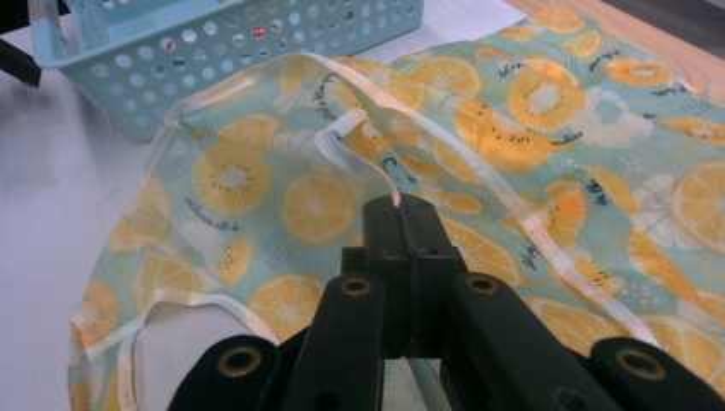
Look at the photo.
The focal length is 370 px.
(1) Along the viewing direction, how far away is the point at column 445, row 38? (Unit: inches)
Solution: 13.3
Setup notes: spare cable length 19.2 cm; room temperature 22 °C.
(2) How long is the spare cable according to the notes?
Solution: The spare cable is 19.2 cm long.
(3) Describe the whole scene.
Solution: A thin, pale green fabric item with citrus and kiwi prints and cream edging is spread over a white surface. A black gripper in the foreground pinches a cream strap attached to it. A light blue basket with round holes sits at the back, and a wood-coloured surface shows at the upper right.
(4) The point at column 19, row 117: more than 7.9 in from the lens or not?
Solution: yes
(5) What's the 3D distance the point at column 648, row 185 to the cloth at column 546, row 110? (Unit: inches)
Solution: 2.8
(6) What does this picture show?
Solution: A black gripper is holding a strap on a light green fabric item printed with yellow and orange fruit, with a blue plastic basket behind it.
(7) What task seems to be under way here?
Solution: The gripper seems to be picking up or handling a fruit-patterned fabric item by its strap.
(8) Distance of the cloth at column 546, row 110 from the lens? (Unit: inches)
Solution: 9.0
